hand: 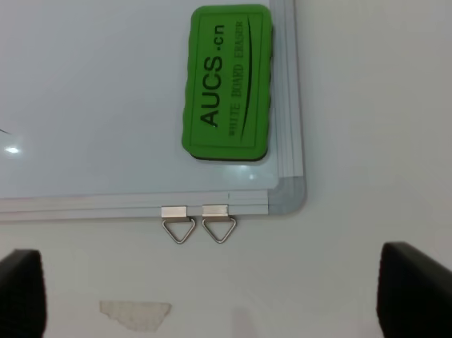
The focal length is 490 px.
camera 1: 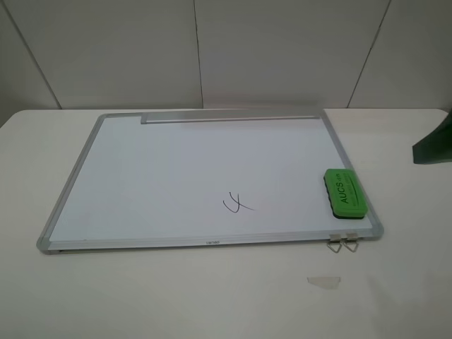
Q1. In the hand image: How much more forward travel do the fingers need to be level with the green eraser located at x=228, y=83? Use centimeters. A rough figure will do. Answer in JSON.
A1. {"answer_cm": 22}

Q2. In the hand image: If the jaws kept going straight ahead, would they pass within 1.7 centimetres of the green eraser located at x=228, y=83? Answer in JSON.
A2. {"answer": false}

